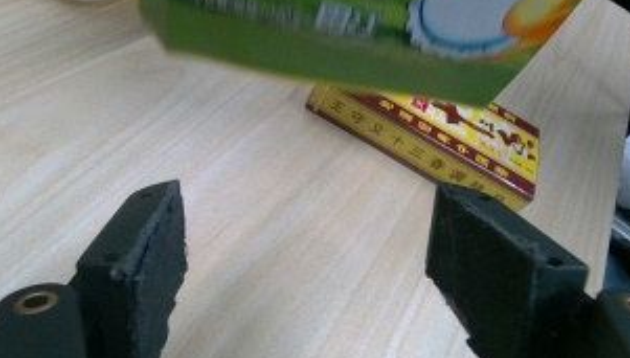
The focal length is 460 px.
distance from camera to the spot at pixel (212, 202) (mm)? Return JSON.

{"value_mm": 187}

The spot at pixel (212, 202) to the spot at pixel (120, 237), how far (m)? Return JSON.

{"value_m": 0.114}

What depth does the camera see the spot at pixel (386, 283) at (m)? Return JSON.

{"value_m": 0.198}

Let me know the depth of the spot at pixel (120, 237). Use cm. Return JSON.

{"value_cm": 7.4}

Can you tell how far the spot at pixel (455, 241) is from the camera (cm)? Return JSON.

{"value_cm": 9.5}

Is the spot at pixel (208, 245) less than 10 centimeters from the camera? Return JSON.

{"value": false}

